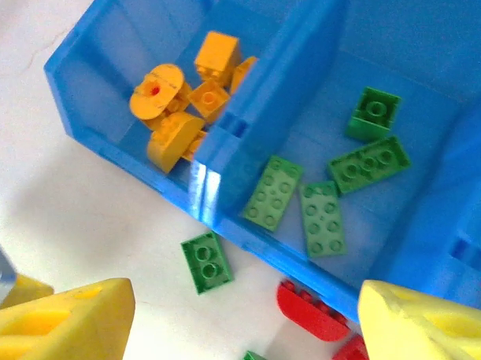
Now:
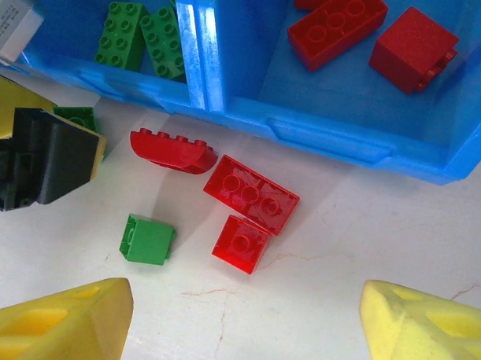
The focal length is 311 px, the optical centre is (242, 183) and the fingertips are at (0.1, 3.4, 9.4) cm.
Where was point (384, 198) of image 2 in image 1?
out of view
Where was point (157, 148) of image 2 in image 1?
[299, 309]
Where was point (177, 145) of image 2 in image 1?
[319, 314]
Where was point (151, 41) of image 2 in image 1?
[310, 211]
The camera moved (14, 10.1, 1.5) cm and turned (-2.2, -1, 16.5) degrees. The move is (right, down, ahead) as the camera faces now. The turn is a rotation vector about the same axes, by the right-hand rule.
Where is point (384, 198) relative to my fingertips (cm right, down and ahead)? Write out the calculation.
Same point in image 1: out of view, so can't triangulate
Depth ≈ 22.1 cm
Right of the camera = (x − centre x) × depth ÷ focal length = (384 − 242) × 22.1 ÷ 311 = 10.1 cm
Down from the camera = (y − centre y) × depth ÷ focal length = (198 − 183) × 22.1 ÷ 311 = 1.1 cm
From the fingertips = (right, down, depth) − fingertips = (10.1, 1.1, 22.1) − (0.1, 3.4, 9.4) = (10.0, -2.3, 12.7) cm
Between the fingers? no
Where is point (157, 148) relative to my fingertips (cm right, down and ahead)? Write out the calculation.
Same point in image 1: (299, 309)
Lens distortion: small
Without the rotation = (299, 309) rotated by (2.2, 1, -16.5) degrees = (335, 274)
Disparity in x = 335 − 157 = 178 px
Pixels from centre = 335 − 242 = 93 px
Depth = (focal length × move right − pixels from centre × move ahead) ÷ disparity = (311 × 14 − 93 × 1.5) ÷ 178 = (4354 − 139.5) ÷ 178 = 4214.5 ÷ 178 = 23.7 cm
Right of the camera = (x − centre x) × depth ÷ focal length = (157 − 242) × 23.7 ÷ 311 = -6.5 cm
Down from the camera = (y − centre y) × depth ÷ focal length = (148 − 183) × 23.7 ÷ 311 = -2.7 cm
From the fingertips = (right, down, depth) − fingertips = (-6.5, -2.7, 23.7) − (0.1, 3.4, 9.4) = (-6.6, -6.1, 14.3) cm
Between the fingers? no
